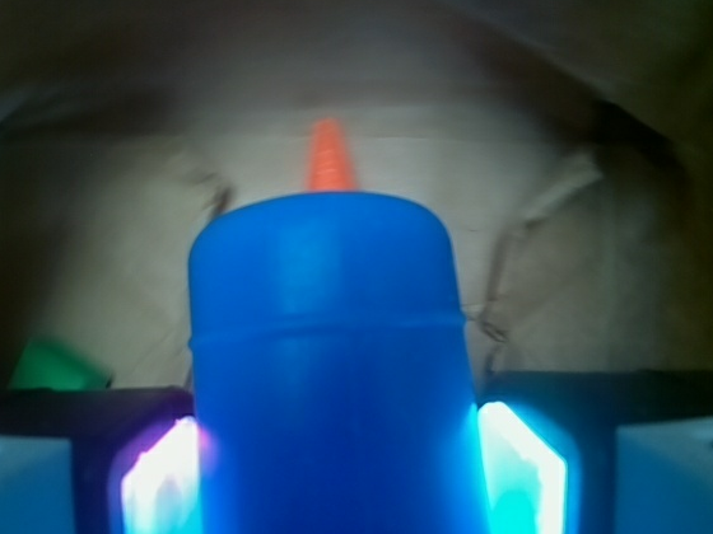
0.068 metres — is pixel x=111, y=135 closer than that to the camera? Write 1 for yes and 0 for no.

0

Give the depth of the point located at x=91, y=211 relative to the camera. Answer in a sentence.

That's 0.152 metres.

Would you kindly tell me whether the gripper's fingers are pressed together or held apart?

The fingers are held apart, with an object between them.

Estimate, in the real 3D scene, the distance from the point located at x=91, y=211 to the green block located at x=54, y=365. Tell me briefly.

Around 0.061 metres.

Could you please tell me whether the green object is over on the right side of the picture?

No, it's on the left.

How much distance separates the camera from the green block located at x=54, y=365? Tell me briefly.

Looks like 0.149 metres.

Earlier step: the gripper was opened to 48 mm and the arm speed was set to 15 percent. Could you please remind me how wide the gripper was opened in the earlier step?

The gripper was opened to 48 mm.

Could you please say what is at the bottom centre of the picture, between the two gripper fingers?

It is a smooth, rounded blue object that looks like plastic.

